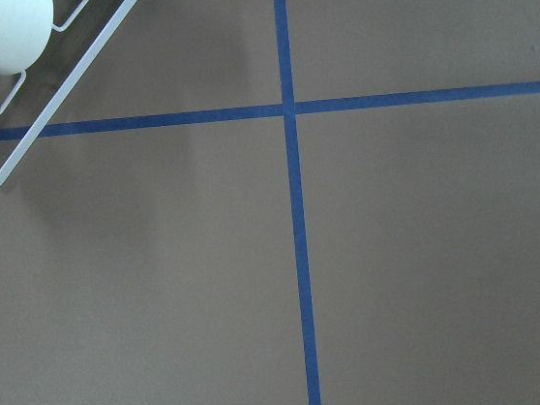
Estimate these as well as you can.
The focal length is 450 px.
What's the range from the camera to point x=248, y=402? 365 mm
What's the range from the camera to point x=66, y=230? 367 mm
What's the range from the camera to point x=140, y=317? 366 mm
